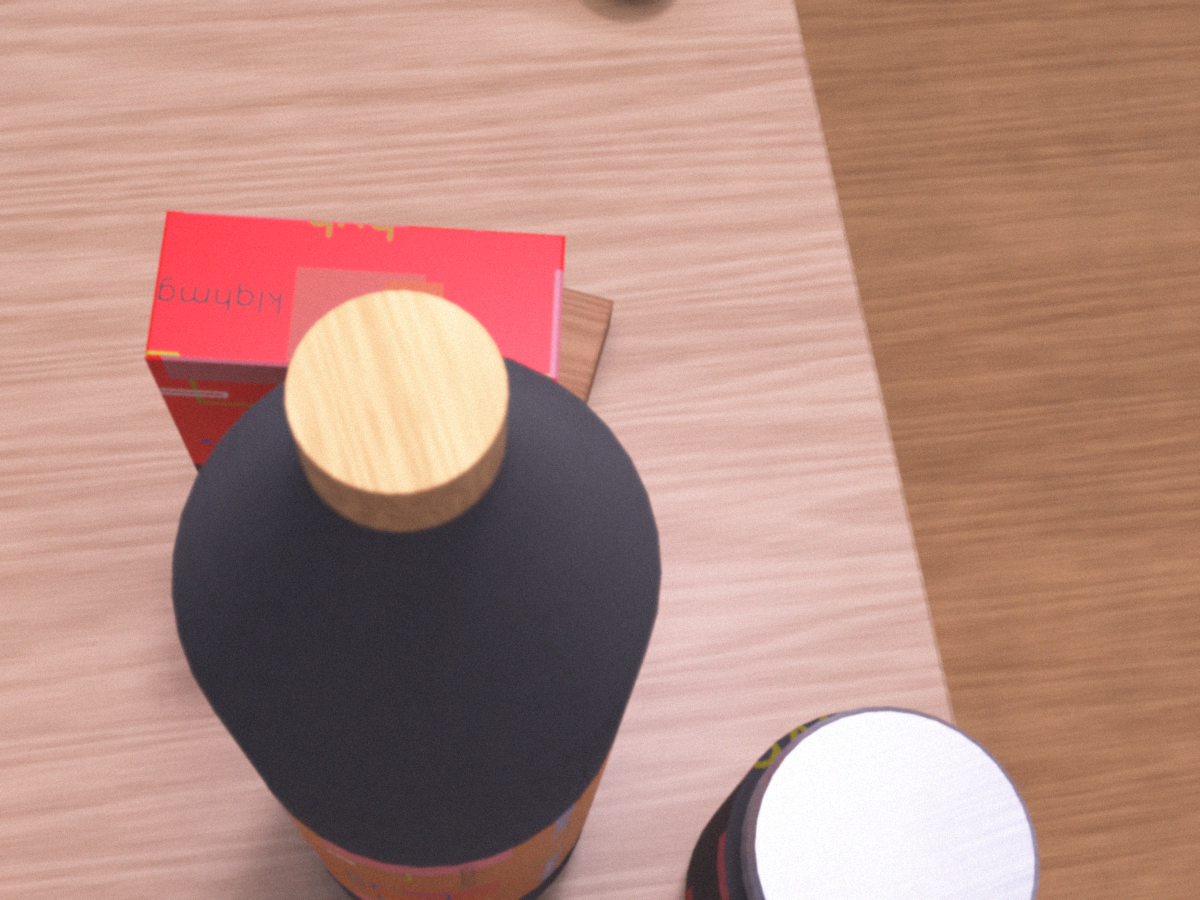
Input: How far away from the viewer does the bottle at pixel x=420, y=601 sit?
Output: 24.7cm
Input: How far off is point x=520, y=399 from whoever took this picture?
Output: 26.8cm
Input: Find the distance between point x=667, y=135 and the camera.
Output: 60.4cm
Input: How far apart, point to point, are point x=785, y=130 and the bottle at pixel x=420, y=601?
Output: 39.9cm
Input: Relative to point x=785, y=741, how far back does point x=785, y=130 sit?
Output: 18.2cm
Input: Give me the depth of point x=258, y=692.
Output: 27.2cm
